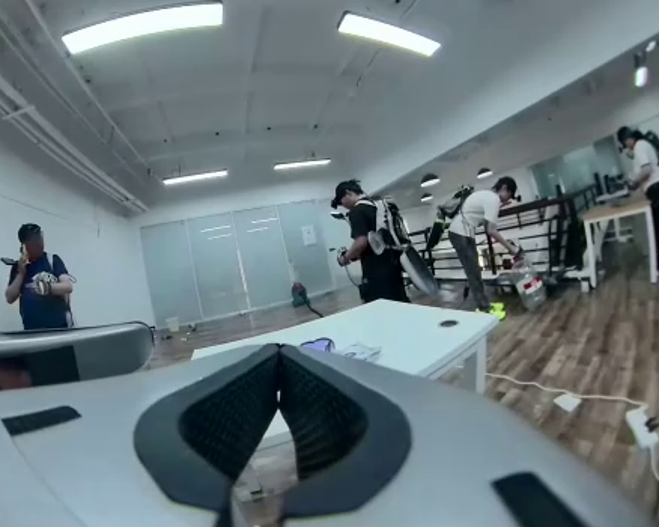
**How far back from the lens is the surface at (74, 184)? No need to be exact.**
approx. 7 ft

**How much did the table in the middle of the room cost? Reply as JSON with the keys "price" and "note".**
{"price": null, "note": "can't tell from the photo"}

**Between the surface at (322, 145) and the pack at pixel (360, 351), what's the distance? No need to be exact.**
approx. 18 ft

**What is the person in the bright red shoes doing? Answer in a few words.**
The shoes are yellow-green; they're bending over.

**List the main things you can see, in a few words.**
People, tables, ceiling lights, glass panels, black railing, white cable, wood-look floor

